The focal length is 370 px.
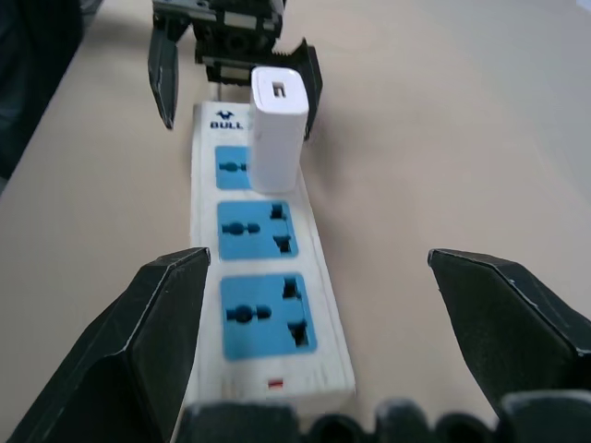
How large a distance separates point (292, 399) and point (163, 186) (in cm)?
14.8

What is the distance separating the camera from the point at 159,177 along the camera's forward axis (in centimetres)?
22.8

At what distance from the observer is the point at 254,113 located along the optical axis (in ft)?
0.534

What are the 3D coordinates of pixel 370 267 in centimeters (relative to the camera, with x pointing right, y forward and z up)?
(4.6, 20.9, -2.7)

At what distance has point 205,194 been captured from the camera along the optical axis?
0.603ft

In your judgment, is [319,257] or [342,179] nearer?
[319,257]

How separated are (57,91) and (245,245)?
21.7 centimetres

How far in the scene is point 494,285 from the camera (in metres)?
0.075

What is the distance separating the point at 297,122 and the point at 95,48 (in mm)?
265

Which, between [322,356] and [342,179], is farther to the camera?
[342,179]

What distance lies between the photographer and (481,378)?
0.081 meters

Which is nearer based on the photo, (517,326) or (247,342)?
(517,326)

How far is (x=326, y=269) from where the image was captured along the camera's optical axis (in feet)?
0.555

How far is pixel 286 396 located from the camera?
13.1cm

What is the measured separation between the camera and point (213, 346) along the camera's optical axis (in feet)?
0.448

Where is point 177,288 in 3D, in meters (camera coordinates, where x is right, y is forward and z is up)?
(-0.024, 0.076, -0.014)

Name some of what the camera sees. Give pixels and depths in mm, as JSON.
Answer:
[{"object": "charger", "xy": [278, 124], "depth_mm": 161}]
